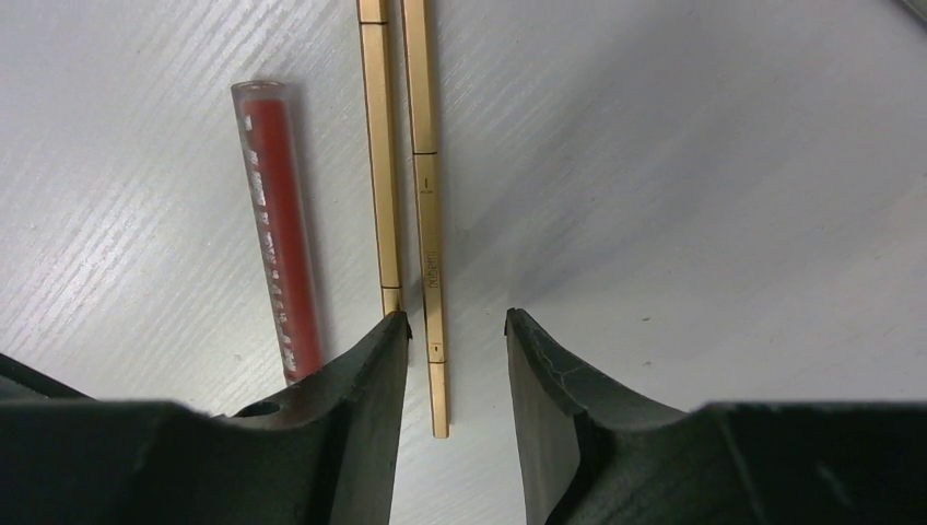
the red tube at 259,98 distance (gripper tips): 8.2 cm
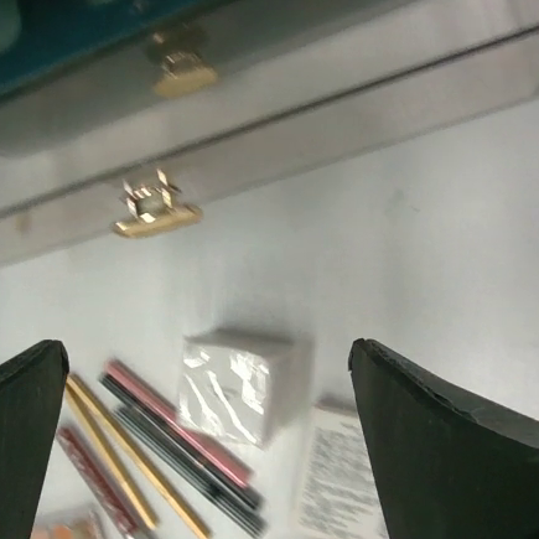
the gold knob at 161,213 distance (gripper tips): 9.8 cm
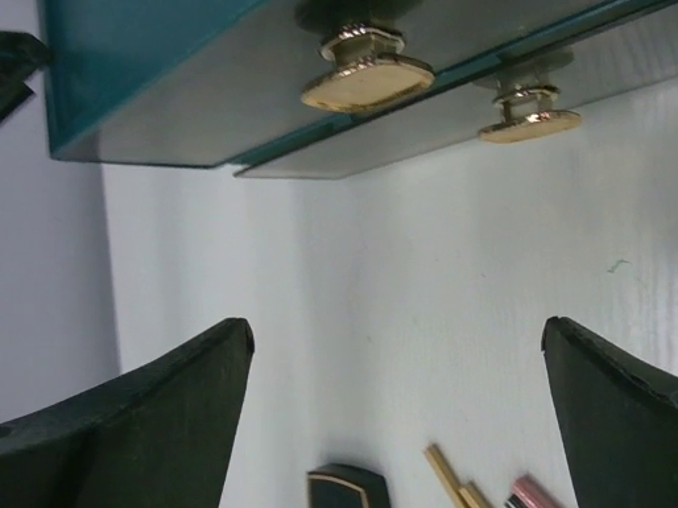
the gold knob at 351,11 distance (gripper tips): 8.1 cm
